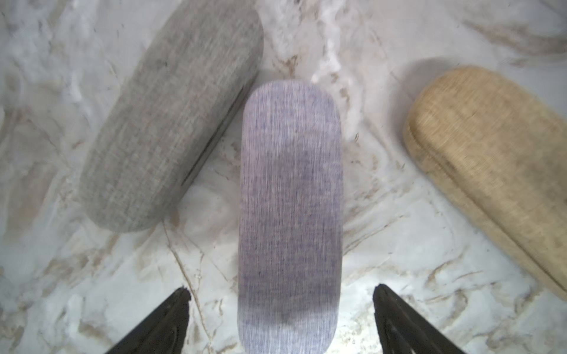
Question: Where should a text box go to avoid covering the tan case seen at x=485, y=160, right or left?
Answer: left

Question: Tapping the tan case seen at x=485, y=160 on its left edge sends it which way, away from the centre or toward the centre of the image?
Answer: away from the centre

